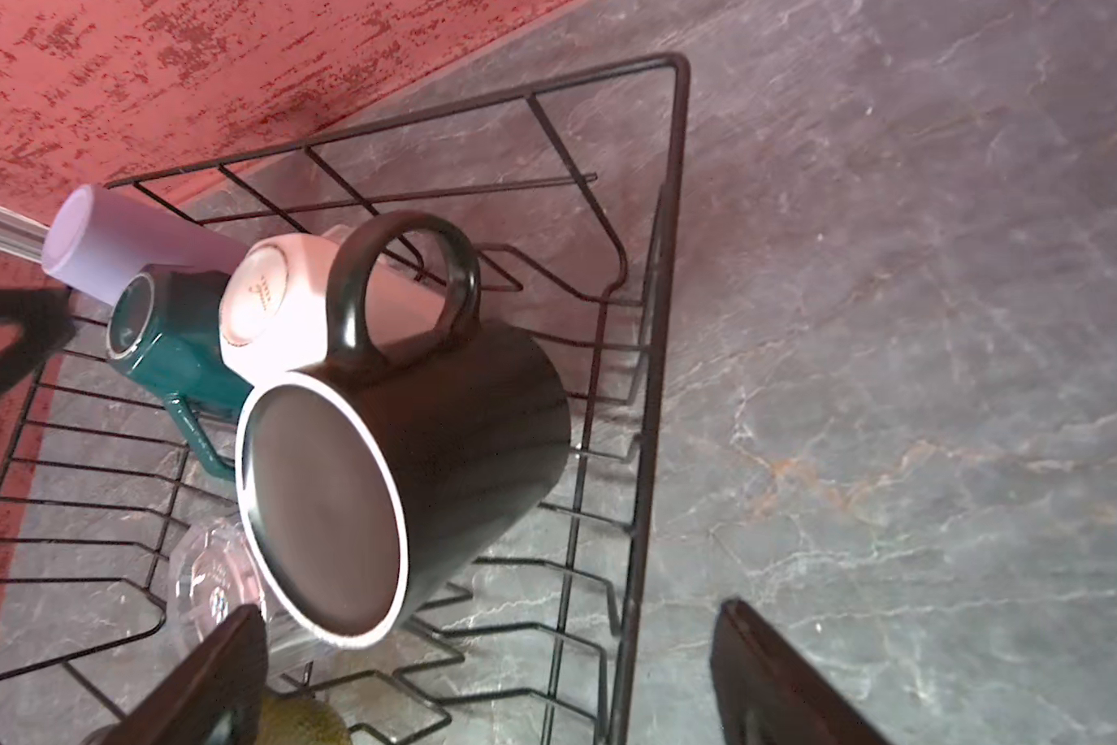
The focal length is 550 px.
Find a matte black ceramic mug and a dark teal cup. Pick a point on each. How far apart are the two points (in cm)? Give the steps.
Matte black ceramic mug: at (401, 448), depth ≈ 15.1 cm
Dark teal cup: at (162, 332), depth ≈ 28.0 cm
Offset across the image ≈ 14.4 cm
Depth offset = 28.0 - 15.1 = 12.9 cm
Distance = √(offset across the image² + depth offset²) = √(14.4² + 12.9²) = 19.3 cm
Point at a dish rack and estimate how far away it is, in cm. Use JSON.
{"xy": [487, 705], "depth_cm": 27.7}
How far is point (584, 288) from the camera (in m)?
0.315
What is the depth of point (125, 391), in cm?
56.0
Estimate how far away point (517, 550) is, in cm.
29.3
